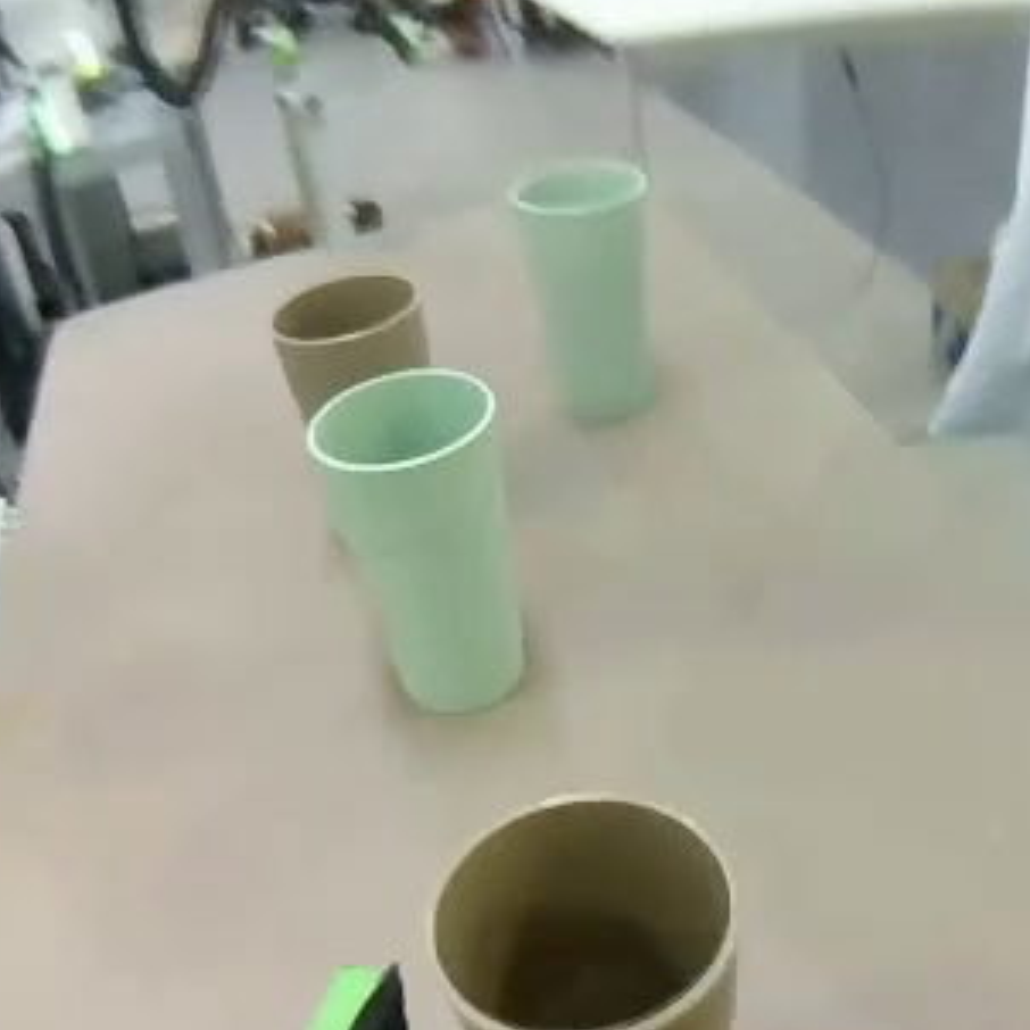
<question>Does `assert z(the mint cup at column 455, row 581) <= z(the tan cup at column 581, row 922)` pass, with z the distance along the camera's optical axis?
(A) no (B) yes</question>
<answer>A</answer>
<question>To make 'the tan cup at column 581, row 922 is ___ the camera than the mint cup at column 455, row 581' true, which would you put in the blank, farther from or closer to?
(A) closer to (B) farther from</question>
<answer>A</answer>
